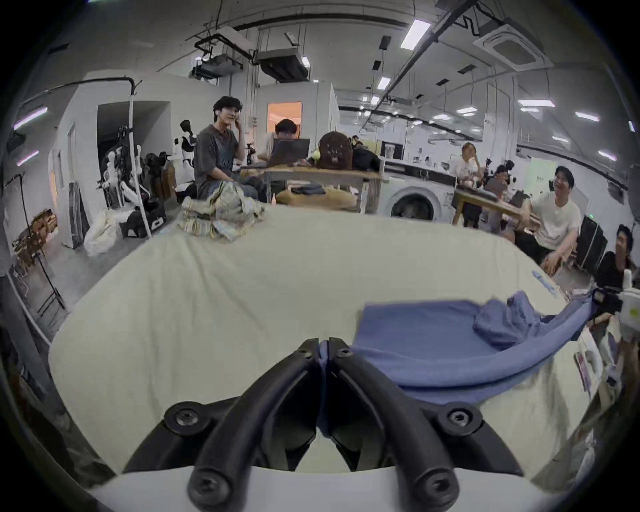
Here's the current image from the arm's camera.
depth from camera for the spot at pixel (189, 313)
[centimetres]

about 32.4 centimeters

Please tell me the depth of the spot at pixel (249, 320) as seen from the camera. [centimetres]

about 33.5 centimeters

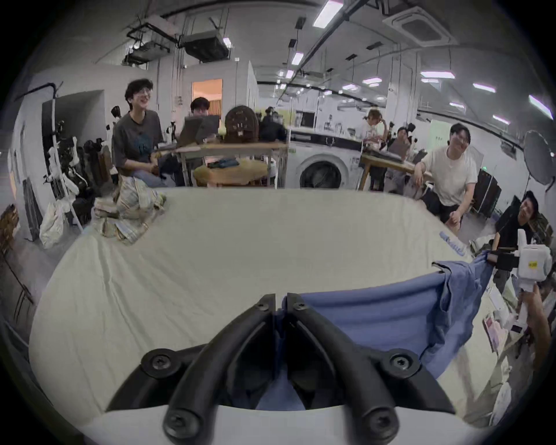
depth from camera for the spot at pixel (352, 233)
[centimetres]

about 55.2 centimeters

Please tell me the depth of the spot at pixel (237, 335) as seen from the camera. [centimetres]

about 6.4 centimeters

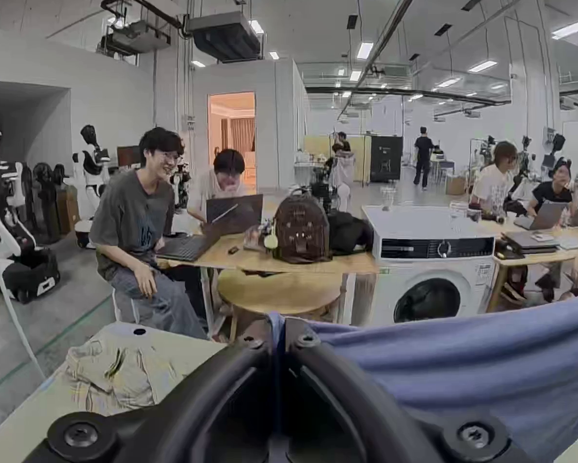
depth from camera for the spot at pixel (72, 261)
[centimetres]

about 261.1 centimeters

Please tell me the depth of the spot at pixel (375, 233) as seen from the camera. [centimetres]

about 117.6 centimeters

